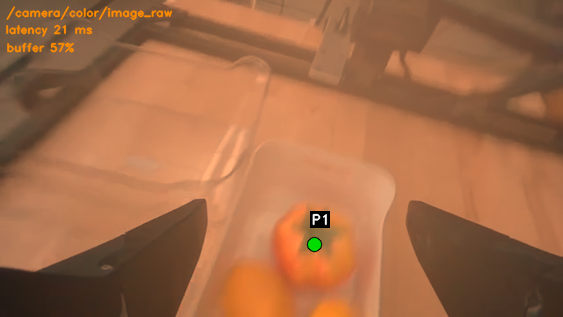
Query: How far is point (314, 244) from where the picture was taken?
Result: around 245 millimetres
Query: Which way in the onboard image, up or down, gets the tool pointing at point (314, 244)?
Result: down
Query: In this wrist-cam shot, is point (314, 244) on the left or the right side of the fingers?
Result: right
